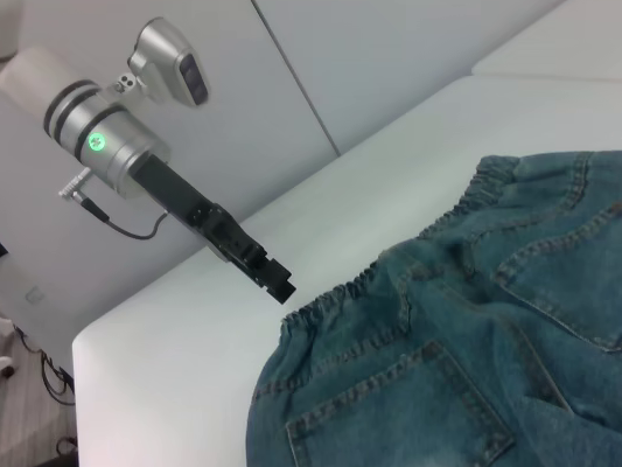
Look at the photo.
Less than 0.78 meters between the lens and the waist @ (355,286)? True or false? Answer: true
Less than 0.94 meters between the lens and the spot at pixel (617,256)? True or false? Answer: true
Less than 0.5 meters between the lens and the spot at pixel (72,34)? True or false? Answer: false
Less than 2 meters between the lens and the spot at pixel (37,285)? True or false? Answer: true
